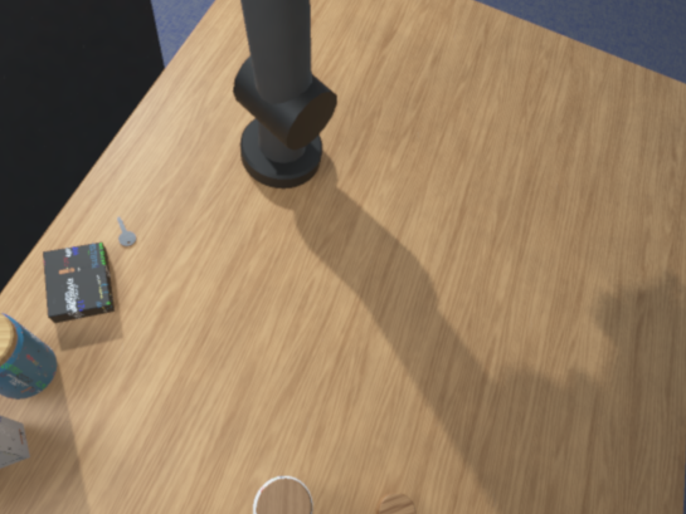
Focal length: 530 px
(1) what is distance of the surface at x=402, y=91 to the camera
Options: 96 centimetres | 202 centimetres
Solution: 96 centimetres
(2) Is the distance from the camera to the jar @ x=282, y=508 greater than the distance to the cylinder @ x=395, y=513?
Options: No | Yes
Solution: No
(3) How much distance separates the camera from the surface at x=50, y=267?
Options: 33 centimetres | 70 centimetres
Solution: 70 centimetres
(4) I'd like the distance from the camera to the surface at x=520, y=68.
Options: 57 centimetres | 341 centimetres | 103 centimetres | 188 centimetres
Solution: 103 centimetres
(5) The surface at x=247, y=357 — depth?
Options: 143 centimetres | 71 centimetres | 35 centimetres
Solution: 71 centimetres
